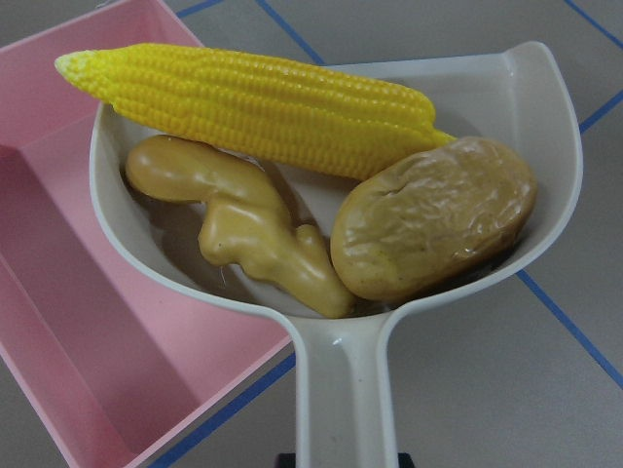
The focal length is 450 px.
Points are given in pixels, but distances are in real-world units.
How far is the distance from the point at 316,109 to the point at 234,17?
42.0 centimetres

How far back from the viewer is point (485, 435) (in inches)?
15.23

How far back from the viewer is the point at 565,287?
45.8cm

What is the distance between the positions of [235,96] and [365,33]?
0.43 meters

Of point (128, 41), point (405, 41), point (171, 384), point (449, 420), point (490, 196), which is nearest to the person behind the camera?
point (490, 196)

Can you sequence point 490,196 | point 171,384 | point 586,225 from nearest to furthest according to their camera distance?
point 490,196 → point 171,384 → point 586,225

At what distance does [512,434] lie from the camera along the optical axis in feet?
1.28

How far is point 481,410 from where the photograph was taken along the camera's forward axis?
1.295ft

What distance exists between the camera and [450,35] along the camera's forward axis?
1.923 ft

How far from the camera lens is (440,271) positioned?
0.560 ft

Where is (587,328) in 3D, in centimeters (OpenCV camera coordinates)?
(27.0, 8.9, 44.2)

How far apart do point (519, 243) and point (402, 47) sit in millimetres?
450

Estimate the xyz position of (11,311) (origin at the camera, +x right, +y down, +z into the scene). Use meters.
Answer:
(-0.231, 0.057, 0.346)

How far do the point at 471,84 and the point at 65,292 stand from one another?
0.35m

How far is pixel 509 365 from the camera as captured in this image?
416 mm

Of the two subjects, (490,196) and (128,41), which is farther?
(128,41)

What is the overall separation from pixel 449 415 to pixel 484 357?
0.212ft

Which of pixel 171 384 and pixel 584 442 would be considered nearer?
pixel 171 384

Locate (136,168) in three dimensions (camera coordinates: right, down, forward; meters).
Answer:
(-0.076, -0.030, 0.197)

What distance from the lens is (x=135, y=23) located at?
16.17 inches

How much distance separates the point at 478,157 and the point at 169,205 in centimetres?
13.6

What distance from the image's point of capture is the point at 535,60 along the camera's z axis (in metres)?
0.23

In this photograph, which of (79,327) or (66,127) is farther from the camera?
(66,127)
